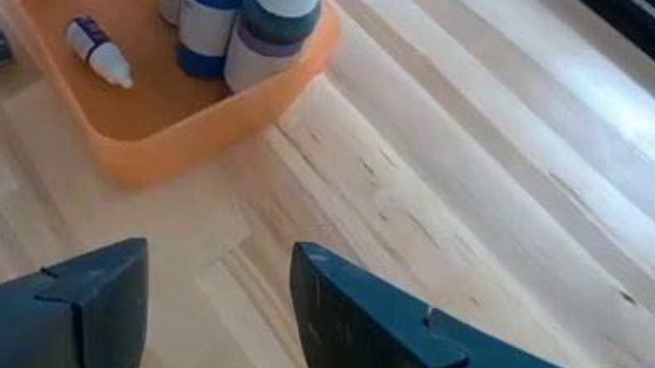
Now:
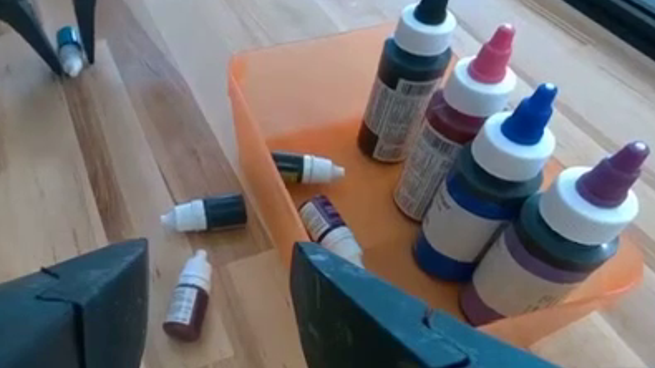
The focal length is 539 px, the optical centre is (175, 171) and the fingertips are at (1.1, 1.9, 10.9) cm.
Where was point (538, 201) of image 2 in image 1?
out of view
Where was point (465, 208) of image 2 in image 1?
[204, 4]
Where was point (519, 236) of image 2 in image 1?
[246, 23]
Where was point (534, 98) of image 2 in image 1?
out of view
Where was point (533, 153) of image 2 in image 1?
out of view
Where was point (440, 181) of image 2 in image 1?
out of view
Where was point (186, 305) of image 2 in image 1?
out of view
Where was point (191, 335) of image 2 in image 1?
out of view
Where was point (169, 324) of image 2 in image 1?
out of view
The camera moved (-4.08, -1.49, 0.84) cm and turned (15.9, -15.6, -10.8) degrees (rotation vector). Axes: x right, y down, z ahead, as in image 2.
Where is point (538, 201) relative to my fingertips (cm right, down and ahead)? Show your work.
Same point in image 1: out of view, so can't triangulate
Depth ≈ 21.4 cm
Right of the camera ≈ 14.6 cm
Down from the camera ≈ 1.2 cm
From the fingertips = (right, down, depth) - fingertips = (14.6, 1.2, 21.4) - (1.1, 1.9, 10.9) = (13.5, -0.7, 10.5) cm
Would the fingertips close on that exact spot? no
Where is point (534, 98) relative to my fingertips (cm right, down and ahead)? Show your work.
Same point in image 1: out of view, so can't triangulate
Depth ≈ 20.3 cm
Right of the camera ≈ 13.7 cm
Down from the camera ≈ -2.8 cm
From the fingertips = (right, down, depth) - fingertips = (13.7, -2.8, 20.3) - (1.1, 1.9, 10.9) = (12.6, -4.7, 9.4) cm
Would the fingertips close on that exact spot? no
